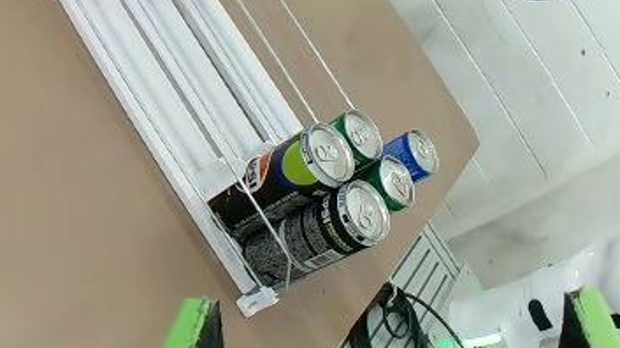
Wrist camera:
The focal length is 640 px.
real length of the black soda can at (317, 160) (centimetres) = 13.4
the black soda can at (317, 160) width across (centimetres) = 5.2
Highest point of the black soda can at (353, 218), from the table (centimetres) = 14.9
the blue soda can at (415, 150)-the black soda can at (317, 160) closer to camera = black soda can
